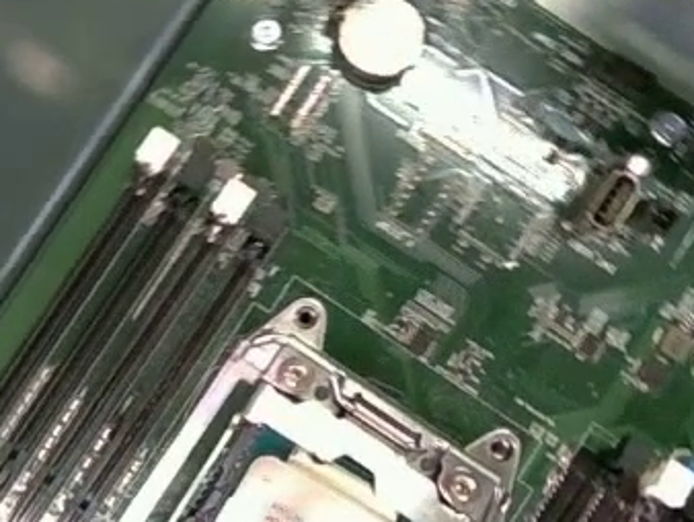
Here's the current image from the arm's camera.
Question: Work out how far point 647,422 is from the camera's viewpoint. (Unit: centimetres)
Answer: 20.7 cm

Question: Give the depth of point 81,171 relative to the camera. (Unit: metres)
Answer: 0.187 m

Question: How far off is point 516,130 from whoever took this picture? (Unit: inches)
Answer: 8.1 in

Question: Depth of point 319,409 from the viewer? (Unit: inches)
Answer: 7.5 in

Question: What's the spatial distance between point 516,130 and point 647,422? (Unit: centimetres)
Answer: 7.7 cm

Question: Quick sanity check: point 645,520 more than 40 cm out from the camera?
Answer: no

